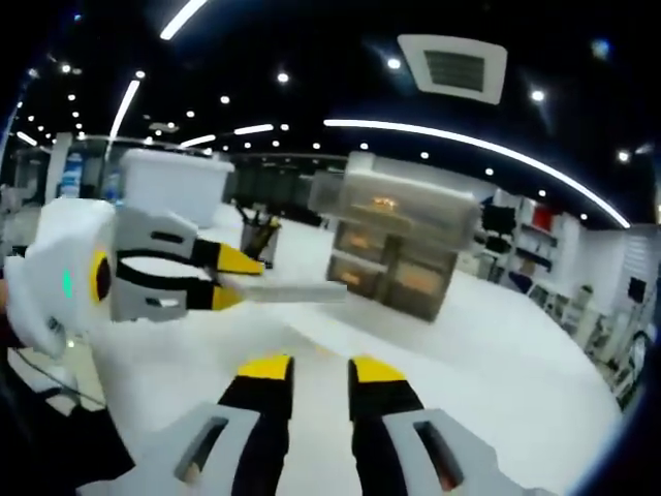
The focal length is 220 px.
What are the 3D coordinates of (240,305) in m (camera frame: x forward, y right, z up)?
(0.292, -0.120, -0.071)

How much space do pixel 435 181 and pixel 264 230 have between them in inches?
211.21

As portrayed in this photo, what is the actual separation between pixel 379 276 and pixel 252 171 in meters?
6.071

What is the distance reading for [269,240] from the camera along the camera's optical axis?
1.442 feet

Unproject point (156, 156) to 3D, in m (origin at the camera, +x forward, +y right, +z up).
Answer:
(0.445, -0.483, 0.285)

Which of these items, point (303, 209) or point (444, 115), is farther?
point (303, 209)

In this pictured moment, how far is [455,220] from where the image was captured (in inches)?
8.38

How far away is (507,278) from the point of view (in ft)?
11.760

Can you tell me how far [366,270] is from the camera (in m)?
0.388

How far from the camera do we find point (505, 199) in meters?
3.528

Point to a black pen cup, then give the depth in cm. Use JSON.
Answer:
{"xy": [258, 231], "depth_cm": 42.1}

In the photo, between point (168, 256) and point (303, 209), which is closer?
point (168, 256)

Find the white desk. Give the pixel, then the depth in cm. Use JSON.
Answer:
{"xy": [496, 351], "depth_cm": 26.6}

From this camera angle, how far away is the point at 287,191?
5.293 metres

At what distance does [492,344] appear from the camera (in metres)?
0.289

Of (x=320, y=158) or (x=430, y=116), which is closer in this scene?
(x=430, y=116)

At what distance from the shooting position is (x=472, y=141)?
261.2 cm

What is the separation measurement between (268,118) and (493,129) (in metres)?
4.544

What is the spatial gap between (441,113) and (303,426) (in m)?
3.836

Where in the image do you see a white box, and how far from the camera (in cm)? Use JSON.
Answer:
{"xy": [170, 181], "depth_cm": 53.0}
